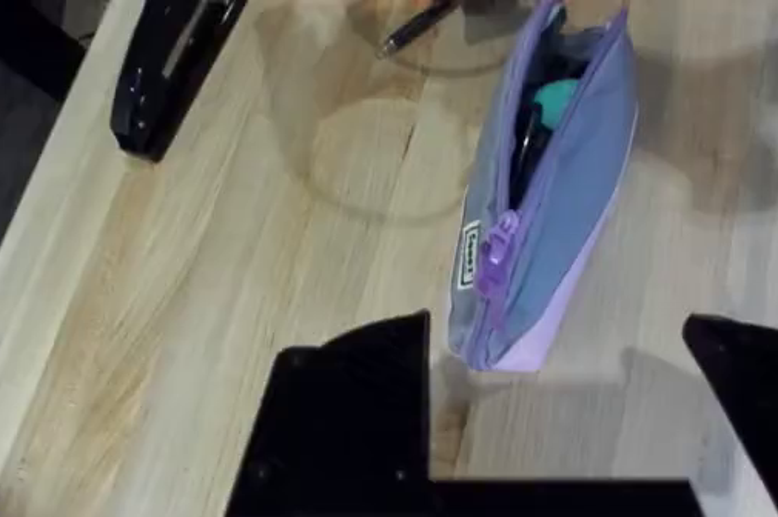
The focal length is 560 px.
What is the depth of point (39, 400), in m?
0.417
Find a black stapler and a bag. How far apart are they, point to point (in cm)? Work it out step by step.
Black stapler: at (184, 28), depth ≈ 44.3 cm
Bag: at (530, 230), depth ≈ 29.8 cm
Offset across the image ≈ 30.3 cm
Depth offset = 44.3 - 29.8 = 14.5 cm
Total distance = √(offset across the image² + depth offset²) = √(30.3² + 14.5²) = 33.6 cm
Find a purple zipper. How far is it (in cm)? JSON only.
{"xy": [503, 243], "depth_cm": 28.2}
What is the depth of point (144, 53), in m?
0.427
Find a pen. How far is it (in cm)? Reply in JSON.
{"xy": [413, 30], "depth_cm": 43.6}
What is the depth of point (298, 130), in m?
0.437
